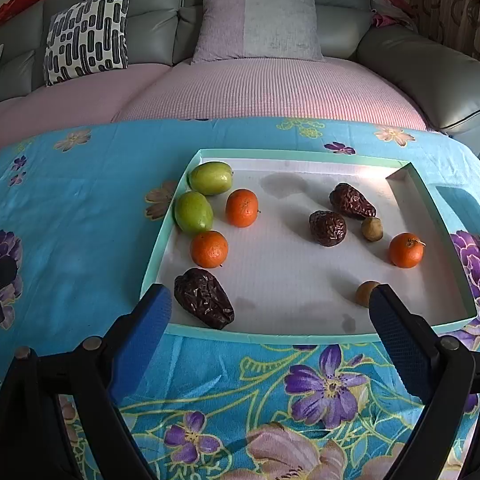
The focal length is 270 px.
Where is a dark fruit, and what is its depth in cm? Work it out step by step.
Location: (327, 225)
Endpoints: (310, 228), (346, 228)
Size in pixels = 346 - 310 = 36 px
Actual size ~ 3.5 cm
Distance from the camera = focal length * actual size / size in pixels = 270 * 3.5 / 36 = 26.2 cm
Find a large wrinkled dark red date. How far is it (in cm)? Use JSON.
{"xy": [199, 291], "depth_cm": 20.0}
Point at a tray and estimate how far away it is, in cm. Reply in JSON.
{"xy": [290, 289], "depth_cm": 23.5}
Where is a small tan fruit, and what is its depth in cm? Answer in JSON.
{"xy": [361, 291], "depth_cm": 21.5}
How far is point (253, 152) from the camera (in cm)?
34.0
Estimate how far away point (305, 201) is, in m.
0.315
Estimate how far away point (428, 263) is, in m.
0.252
